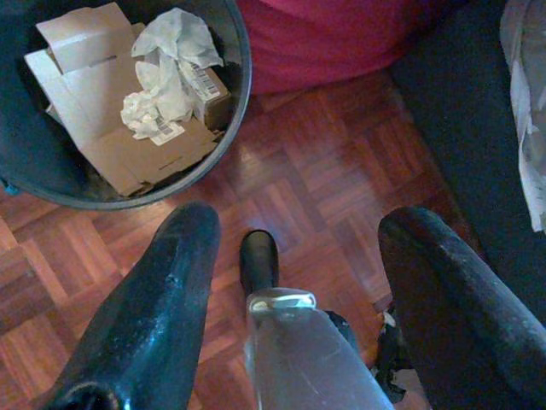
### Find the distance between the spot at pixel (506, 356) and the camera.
5.6 centimetres, roughly.

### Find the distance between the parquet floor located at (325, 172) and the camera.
65.4 centimetres, roughly.

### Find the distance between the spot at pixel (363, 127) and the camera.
66.3 centimetres, roughly.

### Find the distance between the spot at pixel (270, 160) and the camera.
64.3 centimetres, roughly.

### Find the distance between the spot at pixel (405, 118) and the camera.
67.2 centimetres, roughly.

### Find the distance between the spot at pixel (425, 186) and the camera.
67.3 centimetres, roughly.

